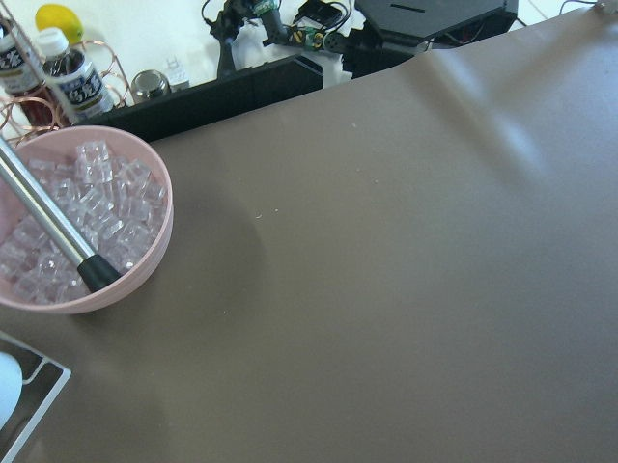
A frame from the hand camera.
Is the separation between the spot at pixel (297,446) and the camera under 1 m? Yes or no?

yes

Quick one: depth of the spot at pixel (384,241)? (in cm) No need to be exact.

54 cm

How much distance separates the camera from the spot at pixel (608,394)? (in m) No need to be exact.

0.46 m

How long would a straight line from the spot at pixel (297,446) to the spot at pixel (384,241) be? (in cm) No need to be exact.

25 cm

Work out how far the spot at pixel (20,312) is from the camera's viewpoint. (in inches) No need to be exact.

19 in

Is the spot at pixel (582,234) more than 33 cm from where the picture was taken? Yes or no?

yes

